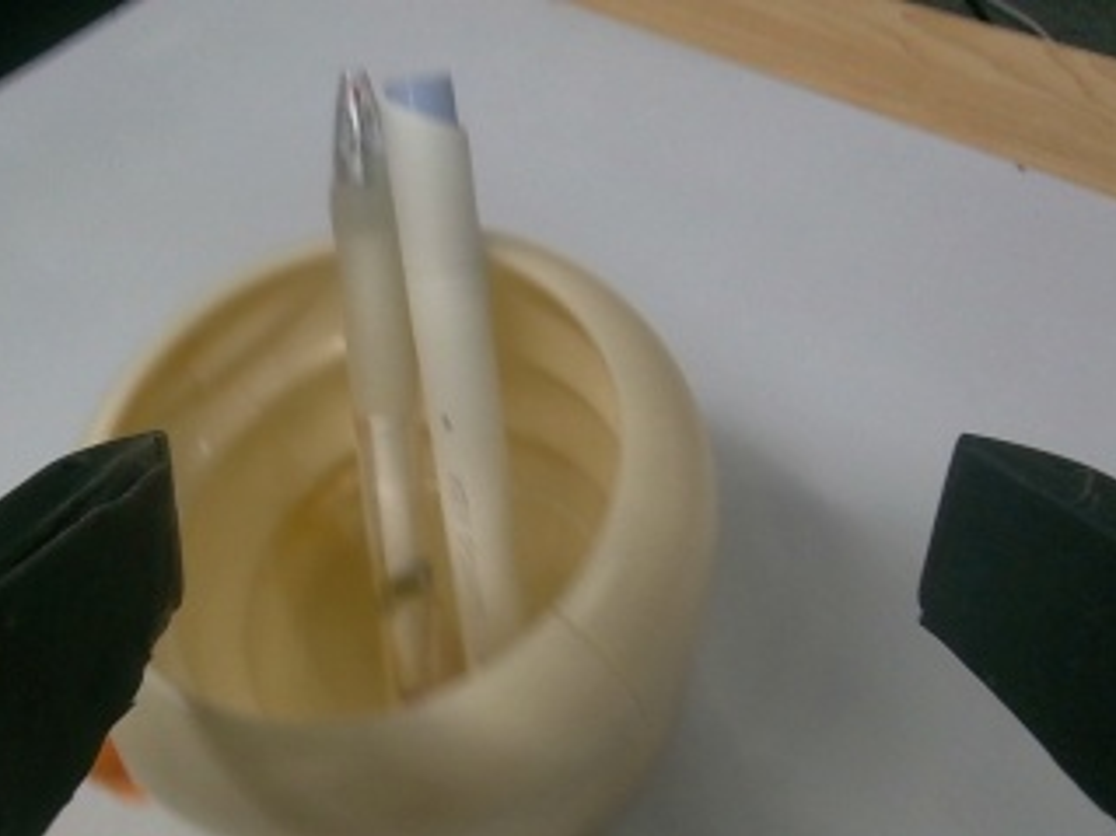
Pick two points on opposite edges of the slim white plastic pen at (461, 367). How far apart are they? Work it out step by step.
Physical size ≈ 1.1 cm
Endpoints: (422, 373), (495, 363)
Size in pixels = √((495 − 422)² + (373 − 363)²) = 74 px
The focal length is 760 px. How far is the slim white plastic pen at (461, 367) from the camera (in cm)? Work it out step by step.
Distance from the camera = focal length × physical size ÷ size in pixels = 760 × 1.1 ÷ 74 = 11.3 cm
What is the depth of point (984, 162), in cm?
24.5
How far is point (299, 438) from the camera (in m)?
0.17
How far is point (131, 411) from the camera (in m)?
0.12
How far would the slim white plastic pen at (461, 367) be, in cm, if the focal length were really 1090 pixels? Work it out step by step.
Distance from the camera = focal length × physical size ÷ size in pixels = 1090 × 1.1 ÷ 74 = 16.2 cm
